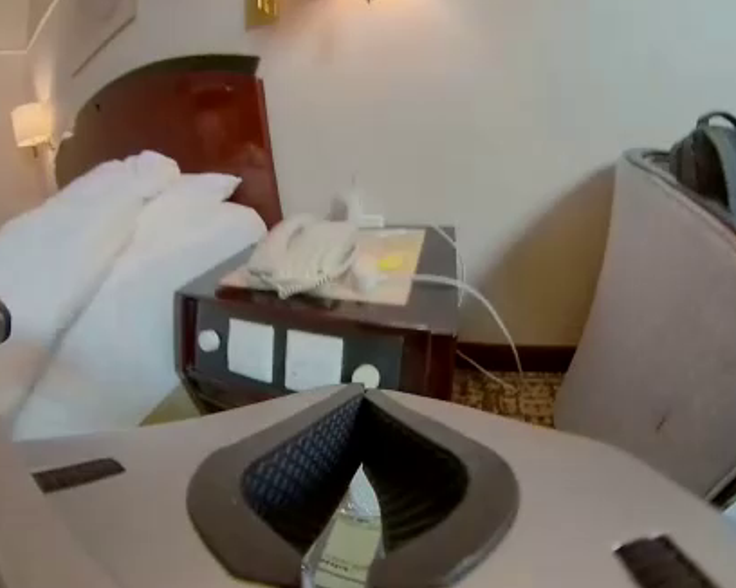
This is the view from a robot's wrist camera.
Depth reading at point (x=197, y=217)?
Answer:
23.9 in
How far away from the viewer does the telephone near (x=305, y=251) sit?
Answer:
18.4 in
How far does the camera sit from the bed near (x=125, y=258)?
Answer:
15.9 in
Check if point (x=175, y=168) is closer to camera than the nightstand near (x=325, y=338). Return a boolean.
Answer:
False
What's the distance from my viewpoint to point (x=147, y=154)?
Answer:
21.5 in
